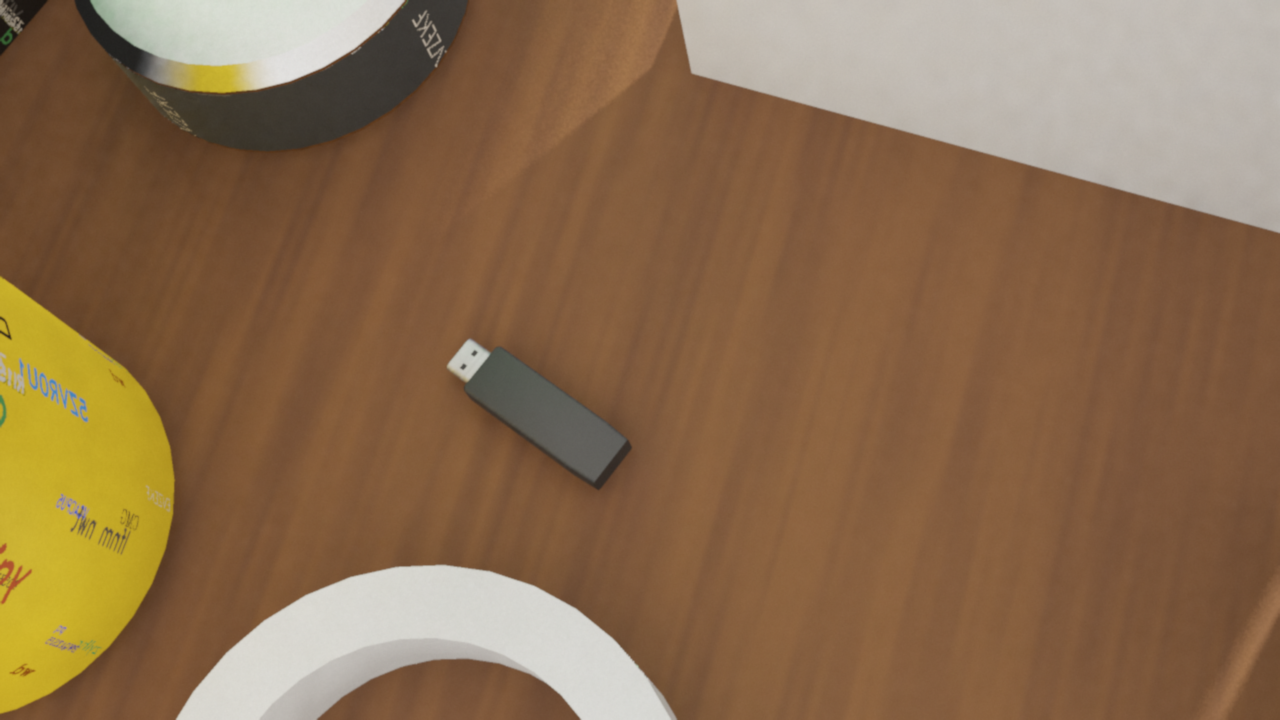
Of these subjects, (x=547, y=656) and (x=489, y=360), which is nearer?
(x=547, y=656)

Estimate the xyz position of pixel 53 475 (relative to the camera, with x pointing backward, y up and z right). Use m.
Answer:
(-0.266, -0.020, -0.103)

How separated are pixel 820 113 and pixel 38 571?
18.2cm

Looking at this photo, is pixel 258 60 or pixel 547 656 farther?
pixel 258 60

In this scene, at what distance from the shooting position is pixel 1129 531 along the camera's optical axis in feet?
0.950

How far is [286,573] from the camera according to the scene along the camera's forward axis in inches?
12.21

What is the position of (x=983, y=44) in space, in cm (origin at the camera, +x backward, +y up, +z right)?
(-28.3, 5.9, 6.4)

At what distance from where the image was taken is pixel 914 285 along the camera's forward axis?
313mm

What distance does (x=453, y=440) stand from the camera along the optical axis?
0.315m

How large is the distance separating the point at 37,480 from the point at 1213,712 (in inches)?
8.42

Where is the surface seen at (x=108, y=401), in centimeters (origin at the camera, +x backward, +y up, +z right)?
(-29.2, -0.8, -10.3)

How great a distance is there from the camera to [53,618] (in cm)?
28.1

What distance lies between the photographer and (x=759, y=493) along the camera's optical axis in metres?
0.302

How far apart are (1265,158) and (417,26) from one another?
0.570ft

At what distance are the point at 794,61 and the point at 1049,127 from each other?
0.176 ft

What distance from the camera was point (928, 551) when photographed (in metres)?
0.294

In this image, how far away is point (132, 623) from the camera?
12.25 inches

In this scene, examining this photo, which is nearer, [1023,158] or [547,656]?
[547,656]

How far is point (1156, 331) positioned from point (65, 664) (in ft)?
0.739

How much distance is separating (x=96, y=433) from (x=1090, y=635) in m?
0.190

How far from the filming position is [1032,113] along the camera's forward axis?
0.981ft
